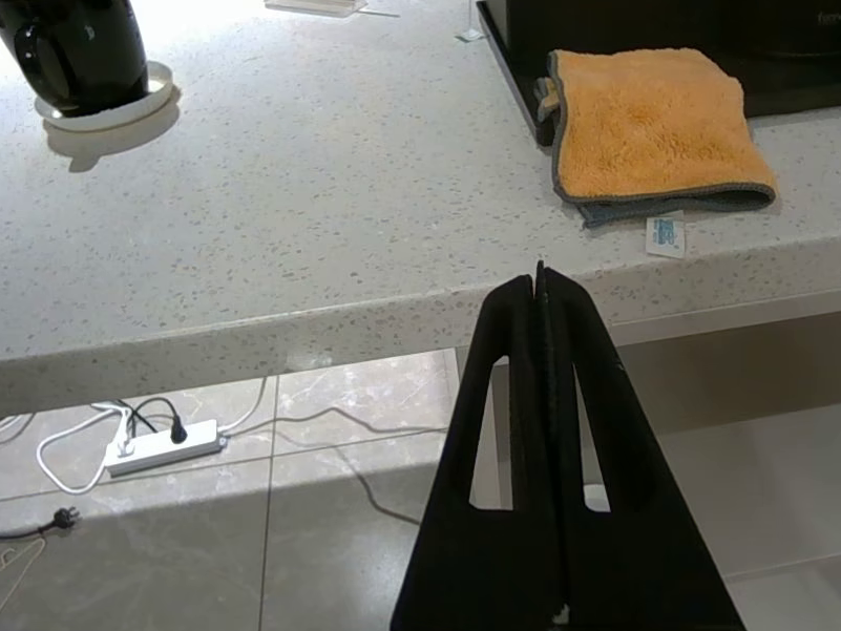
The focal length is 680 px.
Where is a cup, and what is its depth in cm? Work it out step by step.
Location: (75, 37)
Edge pixels: (10, 52), (135, 17)
Span in the image = sqrt((135 - 10)**2 + (52 - 17)**2) = 130 px
Real span ~ 8.2 cm
Depth = focal length * real span / span in the image = 680 * 8.2 / 130 = 42.9 cm
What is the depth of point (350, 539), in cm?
117.2
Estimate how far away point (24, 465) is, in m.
1.318
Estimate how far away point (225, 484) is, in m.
1.259
